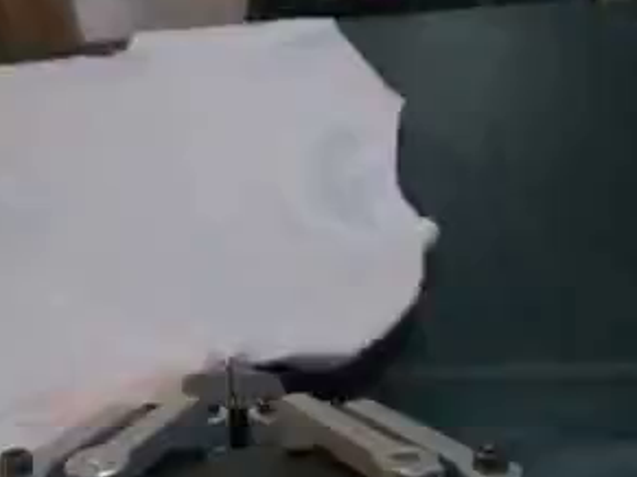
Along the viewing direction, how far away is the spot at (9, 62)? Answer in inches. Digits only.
27.4
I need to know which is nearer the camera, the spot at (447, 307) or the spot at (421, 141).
spot at (447, 307)
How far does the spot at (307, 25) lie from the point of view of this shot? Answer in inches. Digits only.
27.3
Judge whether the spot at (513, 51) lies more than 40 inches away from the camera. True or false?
false
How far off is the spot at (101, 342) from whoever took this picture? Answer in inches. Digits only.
14.1
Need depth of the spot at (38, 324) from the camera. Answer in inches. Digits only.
14.6
